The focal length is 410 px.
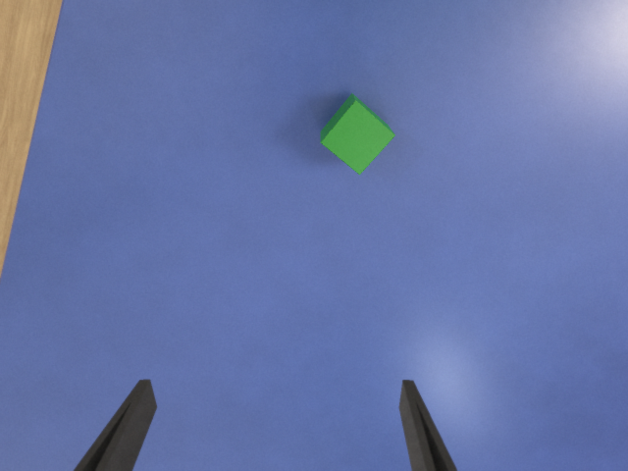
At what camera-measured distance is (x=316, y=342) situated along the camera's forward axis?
291mm

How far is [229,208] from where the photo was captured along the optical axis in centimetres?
24.6

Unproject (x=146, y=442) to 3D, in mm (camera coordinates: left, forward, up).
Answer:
(141, 341, -174)

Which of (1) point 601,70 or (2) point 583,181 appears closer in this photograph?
(1) point 601,70

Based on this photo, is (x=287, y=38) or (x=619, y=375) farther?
(x=619, y=375)

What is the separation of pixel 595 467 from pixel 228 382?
31.9cm

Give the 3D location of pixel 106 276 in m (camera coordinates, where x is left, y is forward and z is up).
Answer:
(0.137, 0.269, -0.027)

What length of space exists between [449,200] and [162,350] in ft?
0.74

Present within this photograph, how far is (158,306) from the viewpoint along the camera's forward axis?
279 mm

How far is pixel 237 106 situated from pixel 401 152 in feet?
0.31

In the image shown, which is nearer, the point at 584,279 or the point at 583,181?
the point at 583,181

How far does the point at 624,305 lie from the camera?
27.2cm

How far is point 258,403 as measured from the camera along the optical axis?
31.9 cm

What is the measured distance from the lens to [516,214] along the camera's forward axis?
24.4 cm

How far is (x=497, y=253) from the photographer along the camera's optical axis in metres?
0.26

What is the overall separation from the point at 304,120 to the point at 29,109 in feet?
3.15

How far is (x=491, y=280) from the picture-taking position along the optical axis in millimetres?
265
